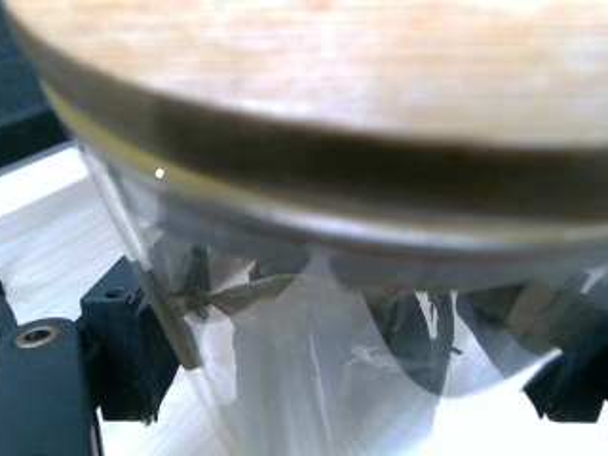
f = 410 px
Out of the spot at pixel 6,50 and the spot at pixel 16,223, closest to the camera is the spot at pixel 6,50.
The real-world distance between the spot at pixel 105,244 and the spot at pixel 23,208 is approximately 119 mm.
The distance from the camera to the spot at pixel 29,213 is 418 mm.
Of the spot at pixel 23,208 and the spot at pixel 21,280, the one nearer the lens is the spot at pixel 21,280.
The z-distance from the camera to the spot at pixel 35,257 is 374 mm.
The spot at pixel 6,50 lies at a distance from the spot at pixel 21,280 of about 259 mm.
